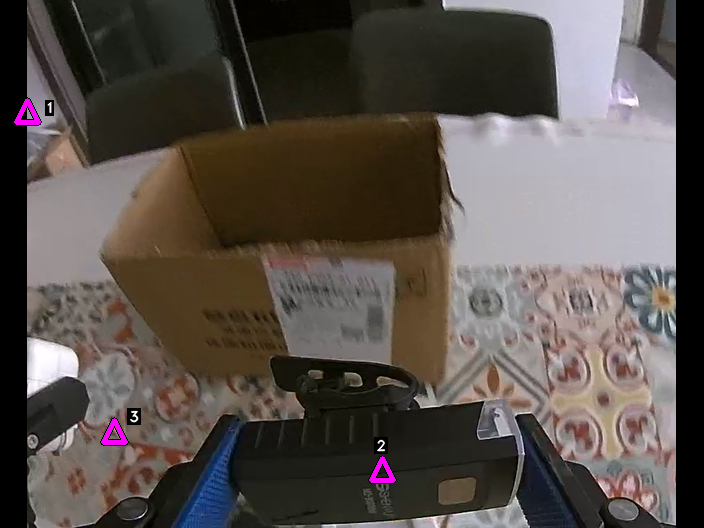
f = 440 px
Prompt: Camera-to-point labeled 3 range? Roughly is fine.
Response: About 348 millimetres from the camera.

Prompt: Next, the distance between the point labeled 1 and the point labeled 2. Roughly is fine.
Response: roughly 2219 millimetres

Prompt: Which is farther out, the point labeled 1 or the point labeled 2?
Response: The point labeled 1 sits farther back.

